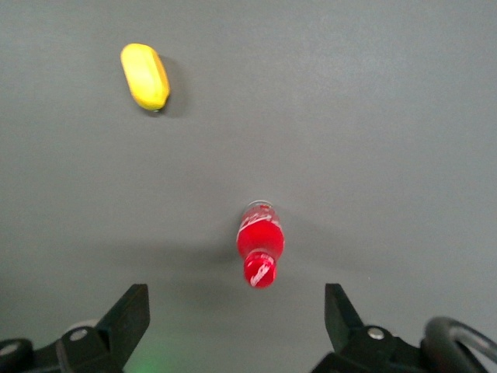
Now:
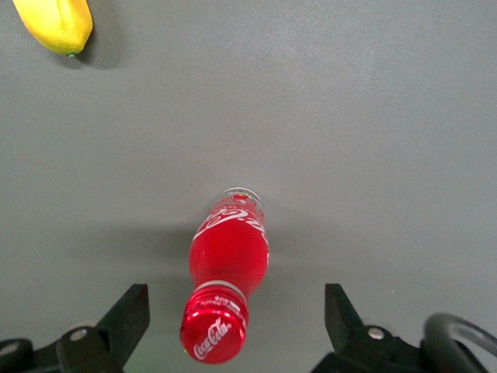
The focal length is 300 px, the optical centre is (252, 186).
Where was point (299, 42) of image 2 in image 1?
[306, 103]
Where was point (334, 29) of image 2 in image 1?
[329, 96]
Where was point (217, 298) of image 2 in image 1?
[261, 255]
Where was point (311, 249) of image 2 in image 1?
[311, 245]
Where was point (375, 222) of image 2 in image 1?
[357, 228]
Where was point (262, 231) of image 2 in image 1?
[280, 228]
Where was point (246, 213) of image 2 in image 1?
[270, 216]
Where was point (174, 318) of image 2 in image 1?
[211, 293]
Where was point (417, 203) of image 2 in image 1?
[387, 215]
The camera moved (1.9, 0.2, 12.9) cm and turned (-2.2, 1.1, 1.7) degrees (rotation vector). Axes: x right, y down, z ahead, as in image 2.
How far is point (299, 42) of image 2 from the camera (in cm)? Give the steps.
In image 1: (306, 103)
Lens distortion: small
With the camera's turn undone = (306, 103) rotated by (2.2, -1.1, -1.7) degrees = (298, 89)
Shift in y = 89 - 42 = 47 px
Pixels from centre = 89 - 186 = -97 px
Depth = (focal length × move down - pixels from centre × move ahead) / shift = (300 × 0.2 - (-97) × 12.9) / 47 = (60 - (-1251.3)) / 47 = 1311.3 / 47 = 27.9 cm
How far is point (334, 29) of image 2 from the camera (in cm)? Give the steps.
In image 1: (329, 96)
Lens distortion: small
With the camera's turn undone = (329, 96) rotated by (2.2, -1.1, -1.7) degrees = (321, 82)
Shift in y = 82 - 29 = 53 px
Pixels from centre = 82 - 186 = -104 px
Depth = (focal length × move down - pixels from centre × move ahead) / shift = (300 × 0.2 - (-104) × 12.9) / 53 = (60 - (-1341.6)) / 53 = 1401.6 / 53 = 26.4 cm
